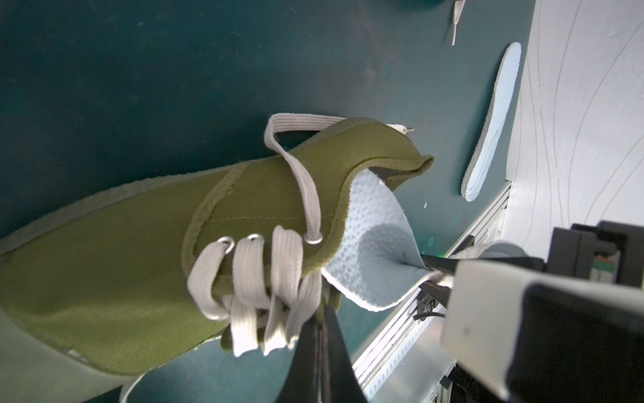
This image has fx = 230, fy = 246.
depth of point (239, 55)
Measure in centimeters. Tell me briefly.

Roughly 13.5cm.

Could you estimate how far point (335, 360) is from the camera (centimeters)? Tell me briefly.

6.8cm.

Which is farther out, point (443, 164) or point (280, 79)? Answer in a sentence.

Point (443, 164) is more distant.

Please give distance of point (485, 223) from point (335, 360). Measure in centimeters. Tell me briefly.

59.0cm or so.

How far back from the lens is point (414, 234) (centimeters)? Tell me briefly.

About 32.9cm from the camera.

Which is nearer in depth, point (485, 223) or point (139, 49)? Answer in a sentence.

Point (139, 49) is the nearer one.

Estimate, in the real 3D scene, the distance from point (139, 49) to point (414, 234). Measure in centimeters. Tell me briefly.

Approximately 33.8cm.

